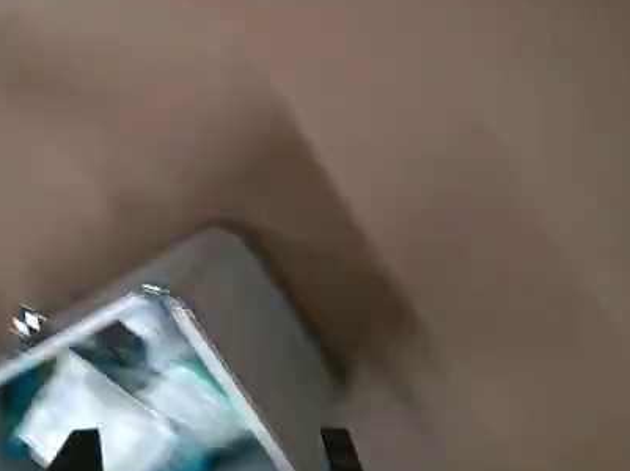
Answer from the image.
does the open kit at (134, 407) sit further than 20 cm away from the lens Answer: Yes
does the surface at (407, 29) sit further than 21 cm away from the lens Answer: Yes
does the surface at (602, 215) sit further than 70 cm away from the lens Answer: No
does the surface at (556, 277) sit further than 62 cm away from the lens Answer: No
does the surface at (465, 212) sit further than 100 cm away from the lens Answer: No
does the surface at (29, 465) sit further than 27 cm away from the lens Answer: Yes
